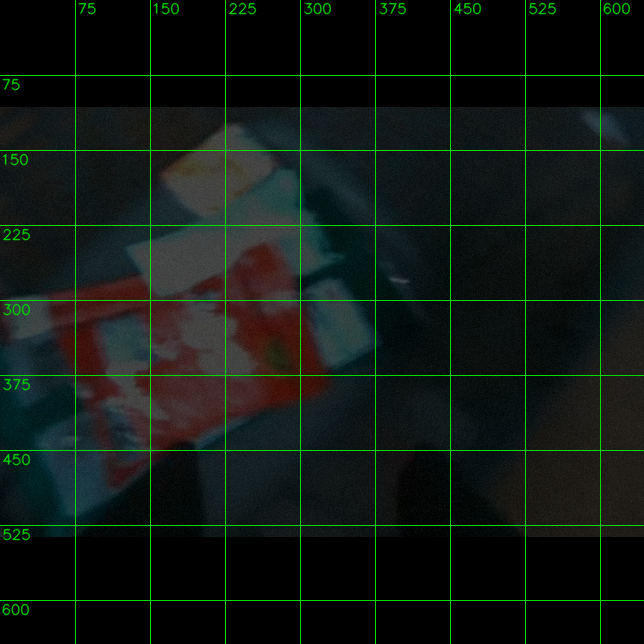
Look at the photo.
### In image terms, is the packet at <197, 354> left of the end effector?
yes

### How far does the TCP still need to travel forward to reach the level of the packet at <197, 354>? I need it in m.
0.286 metres

